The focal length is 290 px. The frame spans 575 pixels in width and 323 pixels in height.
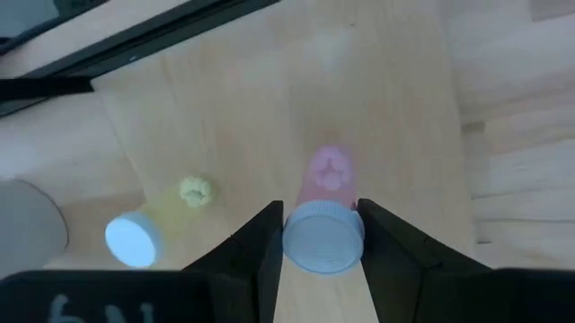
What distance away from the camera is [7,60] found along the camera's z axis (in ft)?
0.721

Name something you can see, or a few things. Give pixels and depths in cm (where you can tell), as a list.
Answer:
- yellow bottle [144, 231]: 12.7 cm
- pink bottle [325, 194]

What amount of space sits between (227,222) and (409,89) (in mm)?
132

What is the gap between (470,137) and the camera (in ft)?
0.578

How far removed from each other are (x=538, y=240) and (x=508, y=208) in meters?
0.031

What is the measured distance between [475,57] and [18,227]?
38.0cm

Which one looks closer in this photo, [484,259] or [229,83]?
[229,83]

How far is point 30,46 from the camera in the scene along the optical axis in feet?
0.693

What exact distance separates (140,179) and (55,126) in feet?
0.426

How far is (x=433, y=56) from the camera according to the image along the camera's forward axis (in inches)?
4.95

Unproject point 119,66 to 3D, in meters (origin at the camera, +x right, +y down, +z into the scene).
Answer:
(-0.100, -0.055, 0.167)

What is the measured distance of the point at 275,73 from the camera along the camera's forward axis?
0.144 meters

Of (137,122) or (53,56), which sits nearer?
(137,122)

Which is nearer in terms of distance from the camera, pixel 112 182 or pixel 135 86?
pixel 135 86

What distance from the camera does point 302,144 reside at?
0.156 m

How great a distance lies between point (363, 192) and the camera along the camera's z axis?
0.158 meters

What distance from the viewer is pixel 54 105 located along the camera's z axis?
244 millimetres

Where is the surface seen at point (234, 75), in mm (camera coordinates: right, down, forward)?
(-29, -44, 150)
